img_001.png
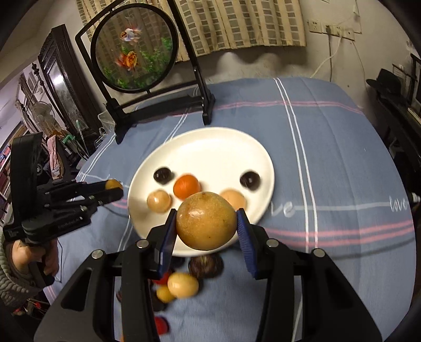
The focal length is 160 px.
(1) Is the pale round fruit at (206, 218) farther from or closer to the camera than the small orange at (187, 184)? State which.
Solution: closer
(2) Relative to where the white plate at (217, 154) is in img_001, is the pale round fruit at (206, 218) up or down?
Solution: down
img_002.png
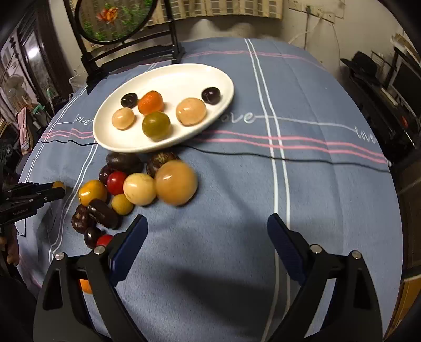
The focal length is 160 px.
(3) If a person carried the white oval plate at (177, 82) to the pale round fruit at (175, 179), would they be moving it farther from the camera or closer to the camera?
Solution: closer
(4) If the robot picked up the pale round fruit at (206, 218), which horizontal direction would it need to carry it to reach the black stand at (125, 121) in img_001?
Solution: left
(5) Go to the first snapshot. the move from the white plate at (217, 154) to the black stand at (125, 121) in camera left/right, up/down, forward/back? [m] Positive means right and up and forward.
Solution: -0.336, 0.159, 0.222
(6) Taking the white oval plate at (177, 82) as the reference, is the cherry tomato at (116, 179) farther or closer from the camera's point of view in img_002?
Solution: closer
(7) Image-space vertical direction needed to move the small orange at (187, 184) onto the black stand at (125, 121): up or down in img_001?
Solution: up
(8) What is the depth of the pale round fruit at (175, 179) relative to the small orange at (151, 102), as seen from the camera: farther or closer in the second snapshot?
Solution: closer
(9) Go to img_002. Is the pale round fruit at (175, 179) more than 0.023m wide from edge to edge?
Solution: yes
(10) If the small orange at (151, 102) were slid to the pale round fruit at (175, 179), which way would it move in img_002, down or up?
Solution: down
